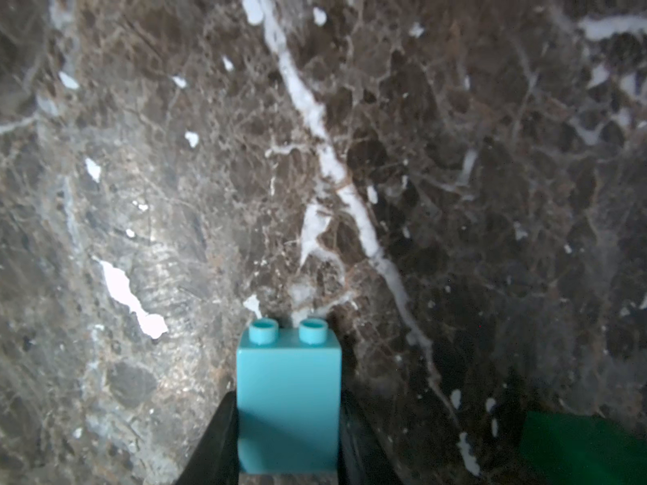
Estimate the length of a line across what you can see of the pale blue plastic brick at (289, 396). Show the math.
Real size: about 3.1 cm
Opposite edges: (237, 396), (340, 396)
Size in pixels = 340 - 237 = 103 px
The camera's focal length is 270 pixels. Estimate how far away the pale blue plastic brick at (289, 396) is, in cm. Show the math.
Depth = focal length * real size / size in pixels = 270 * 3.1 / 103 = 8.1 cm
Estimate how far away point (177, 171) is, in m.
0.090
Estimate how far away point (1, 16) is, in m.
0.084
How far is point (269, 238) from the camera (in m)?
0.093
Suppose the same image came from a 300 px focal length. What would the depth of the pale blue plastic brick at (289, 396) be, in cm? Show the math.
Depth = focal length * real size / size in pixels = 300 * 3.1 / 103 = 9.0 cm
